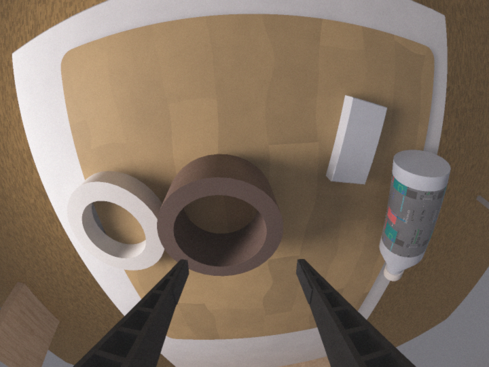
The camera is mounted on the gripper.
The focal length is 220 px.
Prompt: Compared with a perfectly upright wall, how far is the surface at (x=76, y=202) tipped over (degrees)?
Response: 90

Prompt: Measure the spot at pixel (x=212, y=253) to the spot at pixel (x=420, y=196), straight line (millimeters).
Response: 209

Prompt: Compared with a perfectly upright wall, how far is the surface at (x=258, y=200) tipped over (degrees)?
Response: 90

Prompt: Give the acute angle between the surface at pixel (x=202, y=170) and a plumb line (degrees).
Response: 0

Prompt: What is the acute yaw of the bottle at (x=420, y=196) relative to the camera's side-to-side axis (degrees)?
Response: 78

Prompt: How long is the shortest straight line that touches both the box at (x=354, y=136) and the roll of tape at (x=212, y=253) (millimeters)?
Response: 56

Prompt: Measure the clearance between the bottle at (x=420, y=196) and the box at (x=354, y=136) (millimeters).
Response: 25

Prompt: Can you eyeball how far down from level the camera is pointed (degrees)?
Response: 63

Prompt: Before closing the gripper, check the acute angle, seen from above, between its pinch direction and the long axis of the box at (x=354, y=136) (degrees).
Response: 83

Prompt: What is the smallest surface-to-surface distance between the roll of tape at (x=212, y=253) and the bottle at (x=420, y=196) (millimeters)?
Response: 125

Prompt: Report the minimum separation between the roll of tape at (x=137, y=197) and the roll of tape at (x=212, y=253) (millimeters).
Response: 6

